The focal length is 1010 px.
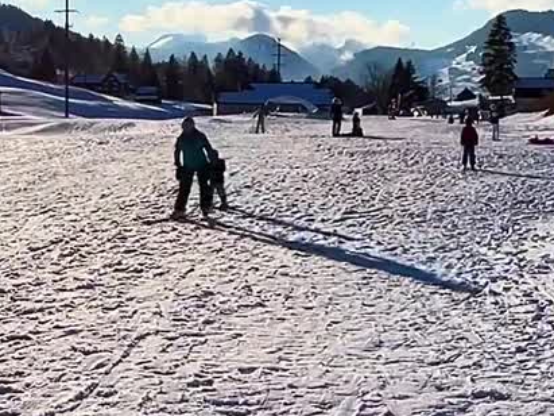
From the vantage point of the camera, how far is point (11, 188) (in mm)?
20264

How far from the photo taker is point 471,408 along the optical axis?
6252mm

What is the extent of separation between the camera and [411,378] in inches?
271

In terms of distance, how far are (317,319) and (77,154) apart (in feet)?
73.4

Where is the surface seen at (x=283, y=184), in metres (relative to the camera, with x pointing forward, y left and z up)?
(20.14, -0.13, 0.47)

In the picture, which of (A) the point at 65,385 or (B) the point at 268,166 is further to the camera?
(B) the point at 268,166

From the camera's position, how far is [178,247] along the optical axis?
12.5 metres

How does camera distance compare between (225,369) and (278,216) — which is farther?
(278,216)

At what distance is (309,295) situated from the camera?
970cm

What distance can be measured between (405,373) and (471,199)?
10993mm

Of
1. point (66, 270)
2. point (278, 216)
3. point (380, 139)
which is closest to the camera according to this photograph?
point (66, 270)

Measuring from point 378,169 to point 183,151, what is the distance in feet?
28.8

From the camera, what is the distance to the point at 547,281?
10.4 m

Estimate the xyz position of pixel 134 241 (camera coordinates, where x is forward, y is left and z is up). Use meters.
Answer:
(13.11, 1.85, -0.43)

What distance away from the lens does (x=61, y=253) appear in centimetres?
1214

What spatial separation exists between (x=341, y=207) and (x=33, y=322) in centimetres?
873

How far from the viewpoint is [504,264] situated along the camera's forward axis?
11.4 metres

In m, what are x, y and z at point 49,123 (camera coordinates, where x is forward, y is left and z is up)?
(55.09, 12.38, 4.58)

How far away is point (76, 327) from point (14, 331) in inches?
19.4

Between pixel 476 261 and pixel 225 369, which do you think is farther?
pixel 476 261

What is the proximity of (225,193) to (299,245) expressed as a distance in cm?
486

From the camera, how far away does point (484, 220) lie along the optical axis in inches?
591

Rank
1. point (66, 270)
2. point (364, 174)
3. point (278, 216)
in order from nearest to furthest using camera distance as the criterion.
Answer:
point (66, 270), point (278, 216), point (364, 174)
